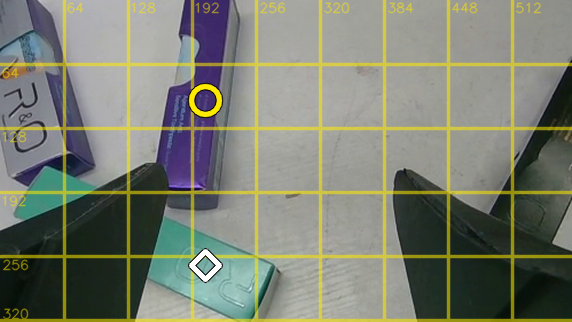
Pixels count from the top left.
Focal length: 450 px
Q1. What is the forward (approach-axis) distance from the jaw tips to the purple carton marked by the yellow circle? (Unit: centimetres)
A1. 14.8 centimeters

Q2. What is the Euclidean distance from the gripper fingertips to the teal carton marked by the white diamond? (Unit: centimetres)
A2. 16.3 centimeters

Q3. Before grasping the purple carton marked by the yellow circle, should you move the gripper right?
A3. nope

